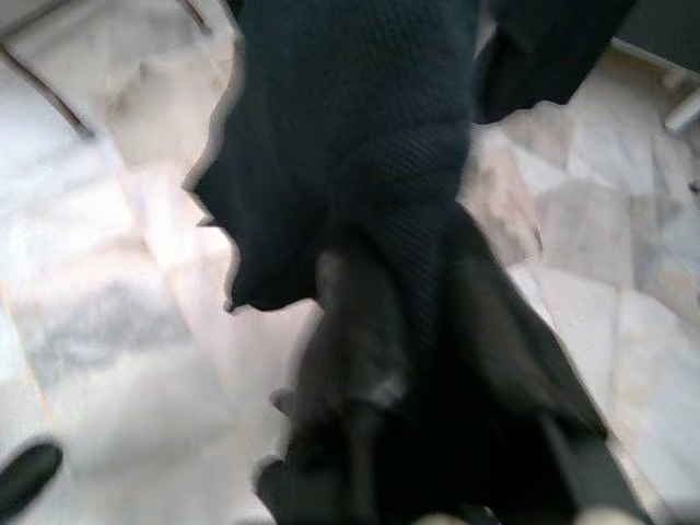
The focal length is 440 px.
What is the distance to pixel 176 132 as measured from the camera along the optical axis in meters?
1.02

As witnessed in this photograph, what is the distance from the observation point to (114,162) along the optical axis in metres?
0.95

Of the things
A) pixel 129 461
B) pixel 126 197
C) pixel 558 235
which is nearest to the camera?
pixel 129 461

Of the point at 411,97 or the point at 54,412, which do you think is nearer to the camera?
the point at 411,97

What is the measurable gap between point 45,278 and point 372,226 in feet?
3.07

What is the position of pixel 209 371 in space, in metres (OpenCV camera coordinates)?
(-0.249, 0.202, 0.786)

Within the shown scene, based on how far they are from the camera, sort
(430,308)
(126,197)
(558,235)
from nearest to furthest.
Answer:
1. (430,308)
2. (126,197)
3. (558,235)

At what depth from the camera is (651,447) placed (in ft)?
2.87

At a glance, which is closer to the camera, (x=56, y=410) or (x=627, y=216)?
(x=56, y=410)

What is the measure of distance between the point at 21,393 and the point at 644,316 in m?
1.26

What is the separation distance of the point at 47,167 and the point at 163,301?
39.6cm

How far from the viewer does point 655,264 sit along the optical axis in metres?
1.12

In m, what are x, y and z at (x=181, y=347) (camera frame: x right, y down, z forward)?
(-0.304, 0.162, 0.798)

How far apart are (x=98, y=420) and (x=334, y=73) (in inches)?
32.15

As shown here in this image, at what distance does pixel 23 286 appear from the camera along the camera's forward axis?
800 millimetres

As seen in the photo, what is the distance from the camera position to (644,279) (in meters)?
1.08

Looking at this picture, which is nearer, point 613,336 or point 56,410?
point 56,410

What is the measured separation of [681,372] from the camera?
971 mm

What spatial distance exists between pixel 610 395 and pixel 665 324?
26.2 cm

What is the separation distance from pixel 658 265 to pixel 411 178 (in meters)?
1.31

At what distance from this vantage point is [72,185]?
0.91 m

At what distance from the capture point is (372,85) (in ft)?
0.22

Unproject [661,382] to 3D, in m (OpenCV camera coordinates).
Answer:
(0.666, 0.269, 0.949)
